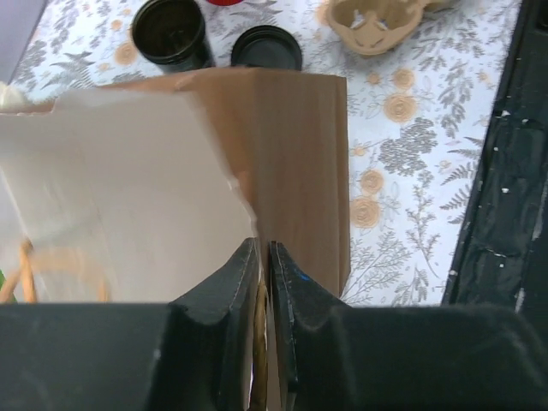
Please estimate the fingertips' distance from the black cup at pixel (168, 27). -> 15.8 inches
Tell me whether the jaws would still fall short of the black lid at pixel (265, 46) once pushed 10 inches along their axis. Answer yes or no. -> yes
